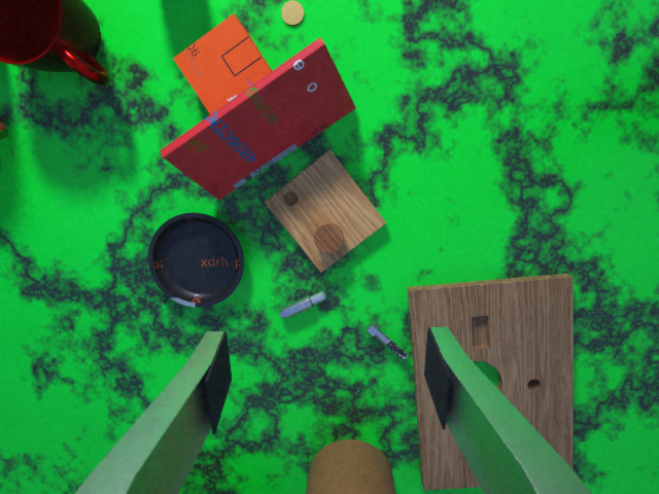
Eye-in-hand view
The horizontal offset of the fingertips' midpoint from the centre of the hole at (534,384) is 21.9 cm.
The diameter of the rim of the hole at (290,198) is 1.3 cm.
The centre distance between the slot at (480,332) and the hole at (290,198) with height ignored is 20.9 cm.
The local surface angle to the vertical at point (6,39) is 7 deg.
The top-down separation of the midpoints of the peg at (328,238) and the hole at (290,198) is 4.7 cm.
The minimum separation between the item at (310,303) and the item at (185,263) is 4.5 cm.
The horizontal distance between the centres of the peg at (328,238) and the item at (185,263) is 12.2 cm.
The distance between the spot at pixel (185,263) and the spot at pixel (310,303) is 12.1 cm.
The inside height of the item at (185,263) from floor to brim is 1.1 cm.
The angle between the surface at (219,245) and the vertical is 90 deg.
